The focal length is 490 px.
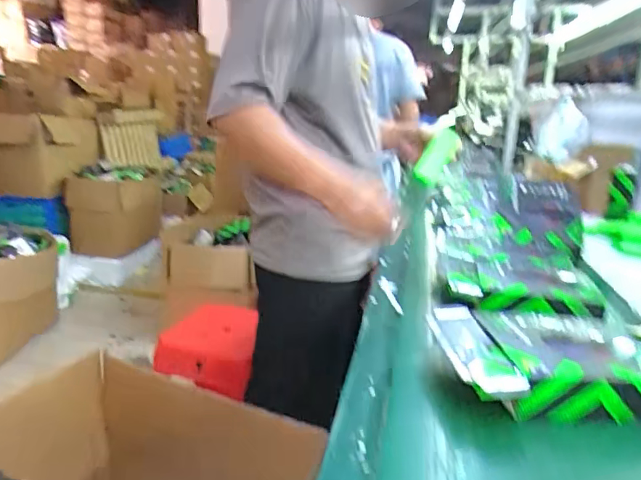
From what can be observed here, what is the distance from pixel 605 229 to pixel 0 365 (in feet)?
7.015

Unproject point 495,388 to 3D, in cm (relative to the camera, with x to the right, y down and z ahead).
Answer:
(18.5, 15.8, 53.8)

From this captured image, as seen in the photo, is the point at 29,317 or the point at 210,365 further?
the point at 29,317

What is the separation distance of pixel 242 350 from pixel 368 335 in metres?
0.535

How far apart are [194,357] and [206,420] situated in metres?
0.321

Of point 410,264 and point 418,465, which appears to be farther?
point 410,264

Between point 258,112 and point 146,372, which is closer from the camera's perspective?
point 258,112

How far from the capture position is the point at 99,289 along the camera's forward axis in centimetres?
260.2

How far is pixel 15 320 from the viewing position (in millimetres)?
1960

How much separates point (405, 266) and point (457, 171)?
0.911 meters

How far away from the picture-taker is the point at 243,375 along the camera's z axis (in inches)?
45.90

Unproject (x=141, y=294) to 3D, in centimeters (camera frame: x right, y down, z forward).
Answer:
(-96.5, 29.1, 260.2)

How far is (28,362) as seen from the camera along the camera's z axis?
197.0 cm

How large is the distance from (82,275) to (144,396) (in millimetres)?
1915

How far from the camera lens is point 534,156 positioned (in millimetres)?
2308

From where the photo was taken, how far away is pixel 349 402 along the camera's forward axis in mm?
557

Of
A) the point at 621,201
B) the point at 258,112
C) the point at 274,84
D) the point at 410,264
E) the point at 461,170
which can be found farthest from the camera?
the point at 461,170

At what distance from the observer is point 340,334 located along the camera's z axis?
99.1cm

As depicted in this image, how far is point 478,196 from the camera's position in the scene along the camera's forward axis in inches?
58.18

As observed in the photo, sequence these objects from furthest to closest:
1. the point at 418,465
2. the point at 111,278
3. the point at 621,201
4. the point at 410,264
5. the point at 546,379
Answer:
the point at 111,278 → the point at 621,201 → the point at 410,264 → the point at 546,379 → the point at 418,465

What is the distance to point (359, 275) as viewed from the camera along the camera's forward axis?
1032mm

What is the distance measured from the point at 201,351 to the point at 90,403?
0.306 meters

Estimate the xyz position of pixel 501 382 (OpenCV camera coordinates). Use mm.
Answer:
(192, 152, 539)
